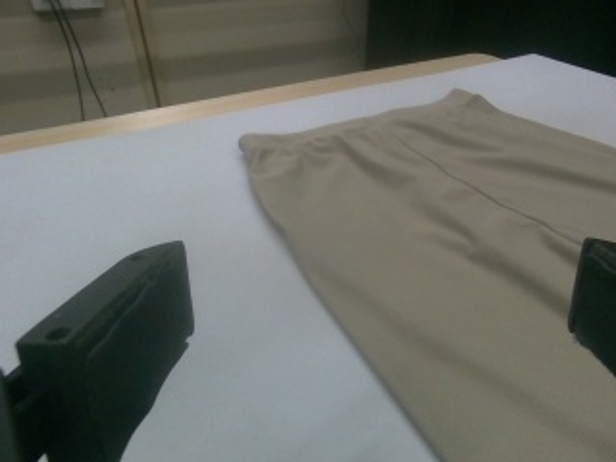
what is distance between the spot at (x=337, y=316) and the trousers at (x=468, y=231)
approx. 0.114 metres
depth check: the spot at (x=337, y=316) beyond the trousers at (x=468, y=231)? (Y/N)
N
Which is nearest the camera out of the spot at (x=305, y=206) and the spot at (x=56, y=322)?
the spot at (x=56, y=322)
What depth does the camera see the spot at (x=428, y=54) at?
approx. 1.469 metres
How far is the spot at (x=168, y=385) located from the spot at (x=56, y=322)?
approx. 0.136 metres
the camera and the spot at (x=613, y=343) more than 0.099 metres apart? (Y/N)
N
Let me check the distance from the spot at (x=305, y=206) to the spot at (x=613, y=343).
approx. 0.229 metres
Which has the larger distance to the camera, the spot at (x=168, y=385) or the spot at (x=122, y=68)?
the spot at (x=122, y=68)
